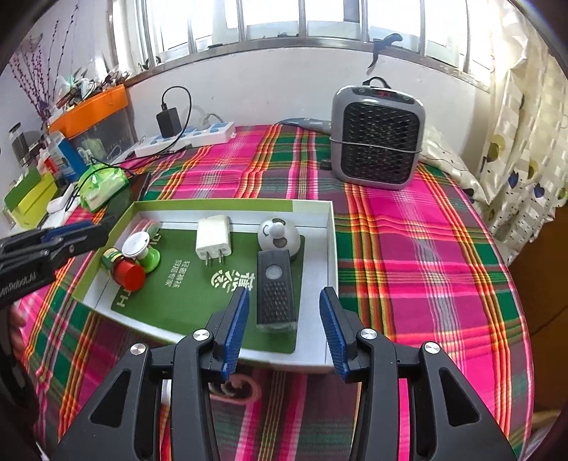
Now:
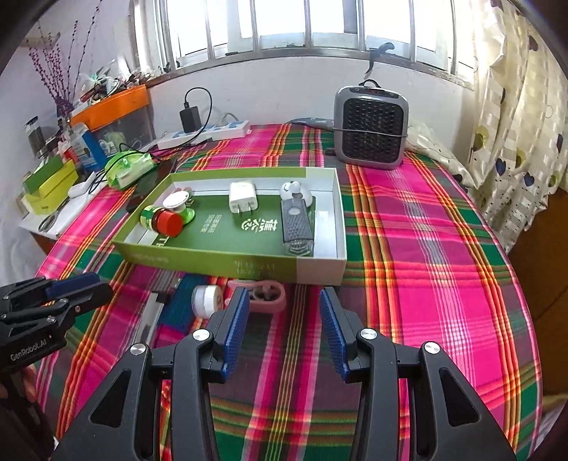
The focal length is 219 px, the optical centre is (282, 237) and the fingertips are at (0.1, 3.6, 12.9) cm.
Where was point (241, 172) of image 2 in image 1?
[213, 203]
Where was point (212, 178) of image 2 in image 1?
[181, 208]
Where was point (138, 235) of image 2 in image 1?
[101, 286]
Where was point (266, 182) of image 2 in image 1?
[244, 215]
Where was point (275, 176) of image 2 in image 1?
[255, 210]
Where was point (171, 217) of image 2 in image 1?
[129, 271]
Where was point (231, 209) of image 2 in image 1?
[200, 256]
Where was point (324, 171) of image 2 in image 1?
[317, 204]
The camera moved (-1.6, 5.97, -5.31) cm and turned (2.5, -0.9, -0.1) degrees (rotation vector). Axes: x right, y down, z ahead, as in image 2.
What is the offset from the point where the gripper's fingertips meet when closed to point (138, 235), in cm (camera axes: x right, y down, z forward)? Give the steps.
Match in image 1: (101, 286)
Lens distortion: too large to triangulate
Estimated depth ~ 23.1 cm
Right of the camera ~ -17.9 cm
Down from the camera ~ -0.3 cm
Offset = (right, down, depth) - fingertips = (-17.9, -0.3, 23.1) - (0.1, 3.6, 12.9) = (-18.0, -3.9, 10.2) cm
Between the fingers? no
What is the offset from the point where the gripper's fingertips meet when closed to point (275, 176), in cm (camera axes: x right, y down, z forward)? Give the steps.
Match in image 1: (255, 210)
Lens distortion: small
With the camera's turn undone = (255, 210) rotated by (-2.5, 0.9, 0.1) degrees = (259, 220)
Disparity in y = 220 - 176 = 44 px
Pixels from centre = 220 - 237 = -17 px
Depth = (focal length * move down - pixels from centre * move ahead) / disparity = (219 * 5.97 - (-17) * (-5.31)) / 44 = (1307.43 - 90.27) / 44 = 1217.16 / 44 = 27.7 cm
Right of the camera ~ -0.9 cm
Down from the camera ~ -8.0 cm
Offset = (right, down, depth) - fingertips = (-0.9, -8.0, 27.7) - (0.1, 3.6, 12.9) = (-1.0, -11.6, 14.8) cm
Between the fingers? no
